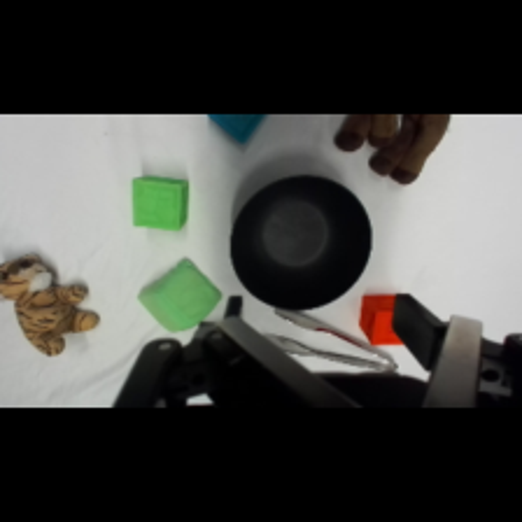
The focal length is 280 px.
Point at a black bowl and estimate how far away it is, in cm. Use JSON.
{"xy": [304, 241], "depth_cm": 40.7}
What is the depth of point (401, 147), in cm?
35.2
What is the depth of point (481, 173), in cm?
39.2
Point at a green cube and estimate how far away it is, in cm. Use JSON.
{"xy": [182, 297], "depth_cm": 39.5}
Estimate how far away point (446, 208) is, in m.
0.405
